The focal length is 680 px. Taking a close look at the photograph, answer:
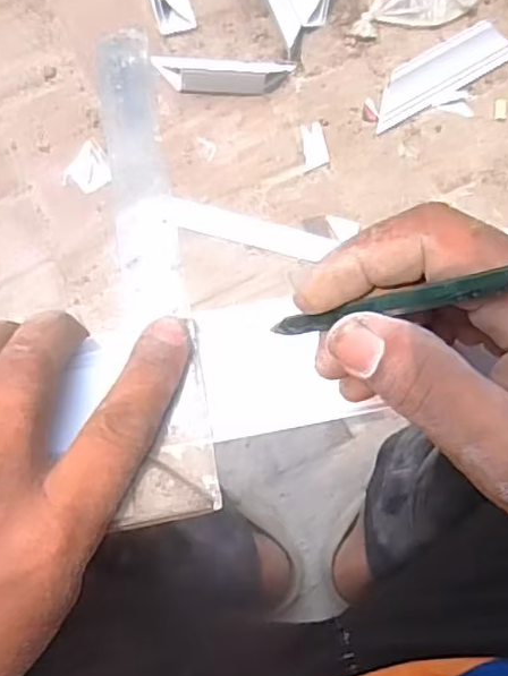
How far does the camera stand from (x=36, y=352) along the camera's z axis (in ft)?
0.824

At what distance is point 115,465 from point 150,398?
0.094ft

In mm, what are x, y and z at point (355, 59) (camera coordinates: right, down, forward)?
(126, -344, 848)

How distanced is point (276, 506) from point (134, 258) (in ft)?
1.561

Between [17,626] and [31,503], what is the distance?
40mm

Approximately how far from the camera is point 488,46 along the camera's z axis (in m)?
0.824

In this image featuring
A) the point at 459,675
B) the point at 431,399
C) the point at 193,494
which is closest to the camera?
the point at 431,399

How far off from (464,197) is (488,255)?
64.4cm

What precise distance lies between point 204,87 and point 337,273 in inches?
26.34

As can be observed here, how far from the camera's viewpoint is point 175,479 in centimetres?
25.9

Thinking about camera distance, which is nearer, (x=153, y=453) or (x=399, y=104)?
(x=153, y=453)

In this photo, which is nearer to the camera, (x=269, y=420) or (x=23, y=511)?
(x=23, y=511)

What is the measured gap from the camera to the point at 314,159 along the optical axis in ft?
2.651

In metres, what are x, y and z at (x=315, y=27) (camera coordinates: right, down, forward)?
(0.077, -0.383, 0.852)

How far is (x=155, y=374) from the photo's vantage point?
0.863ft

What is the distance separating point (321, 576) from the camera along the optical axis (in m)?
0.701

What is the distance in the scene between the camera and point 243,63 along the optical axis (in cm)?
82.3

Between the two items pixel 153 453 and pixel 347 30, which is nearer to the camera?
pixel 153 453

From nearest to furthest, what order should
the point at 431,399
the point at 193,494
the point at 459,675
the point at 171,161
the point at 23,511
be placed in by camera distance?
the point at 431,399
the point at 23,511
the point at 193,494
the point at 459,675
the point at 171,161

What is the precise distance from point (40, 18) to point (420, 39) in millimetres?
466

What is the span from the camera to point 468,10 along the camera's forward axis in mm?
842

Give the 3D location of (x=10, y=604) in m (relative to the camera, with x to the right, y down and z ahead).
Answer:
(-0.078, 0.086, 0.222)

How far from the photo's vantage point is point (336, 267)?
0.705ft
